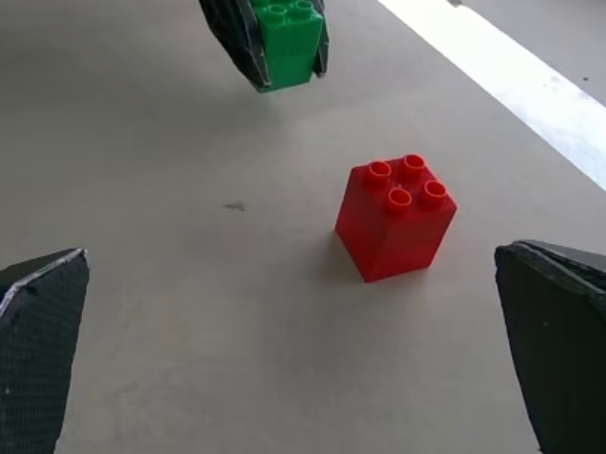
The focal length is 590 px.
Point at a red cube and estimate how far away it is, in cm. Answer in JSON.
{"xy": [396, 213], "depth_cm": 21.0}
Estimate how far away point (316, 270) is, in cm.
23.4
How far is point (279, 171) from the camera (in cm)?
27.0
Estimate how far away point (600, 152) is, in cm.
29.3
